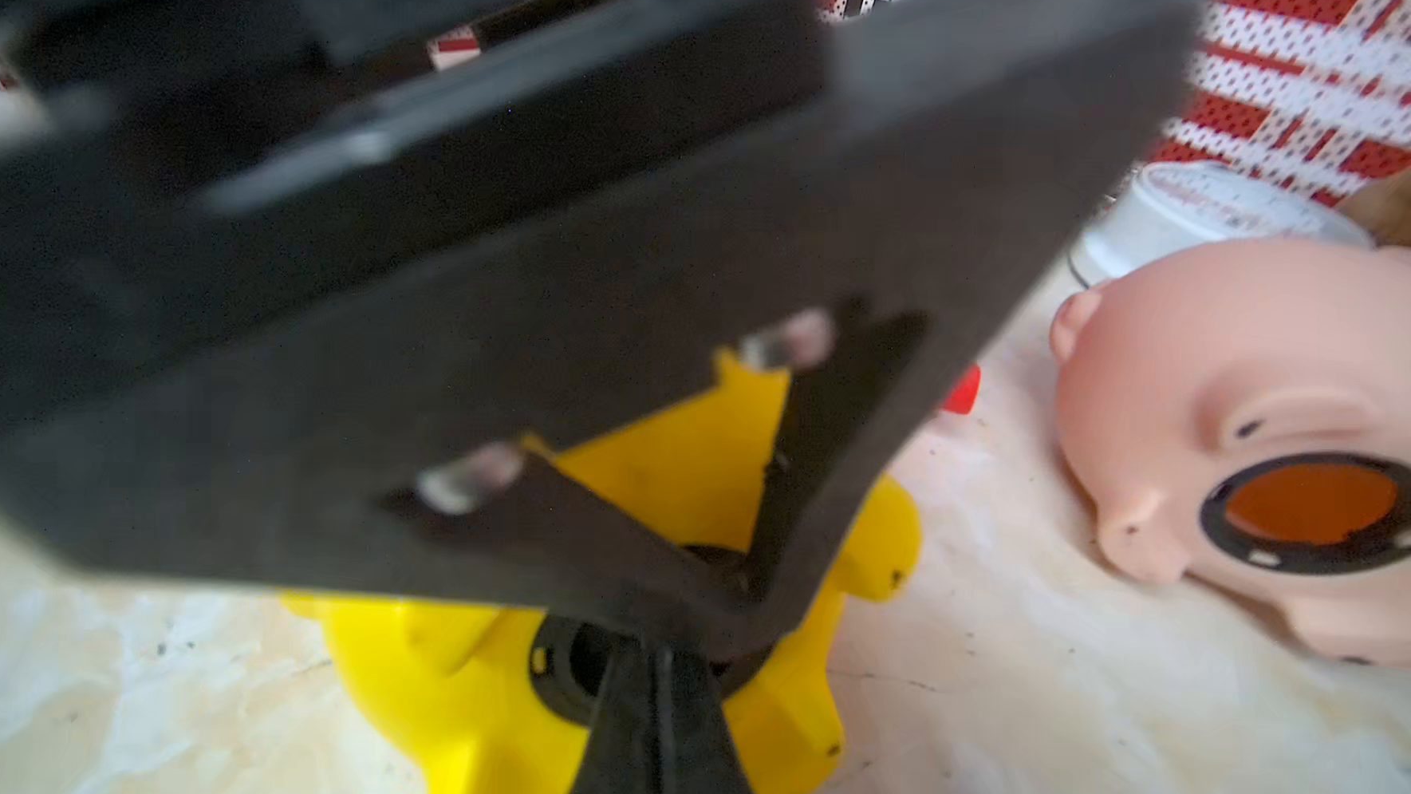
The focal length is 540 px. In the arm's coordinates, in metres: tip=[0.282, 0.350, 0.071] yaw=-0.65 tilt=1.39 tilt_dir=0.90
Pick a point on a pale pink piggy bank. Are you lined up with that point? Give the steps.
Pale pink piggy bank: pixel (1232, 398)
Going straight down, the gripper lands at: (624, 771)
Offset right in the picture ≈ 0.145 m
Offset up in the picture ≈ 0.056 m
Picture right, in the arm's axes = (cos(yaw), sin(yaw)) = (cos(-0.65), sin(-0.65)) = (0.796, -0.605)
Picture up, in the arm's axes = (-sin(yaw), cos(yaw)) = (0.605, 0.796)
Move = offset right * picture right + offset up * picture up = 0.145 * (0.796, -0.605) + 0.056 * (0.605, 0.796) = (0.149, -0.043) m
New position = tip + move = (0.282, 0.350) + (0.149, -0.043) = (0.431, 0.307) m
Distance to move = sqrt(0.149^2 + (-0.043)^2) = 0.155 m
Lined up (within 0.02 m)? 0.155 >= 0.02, so no
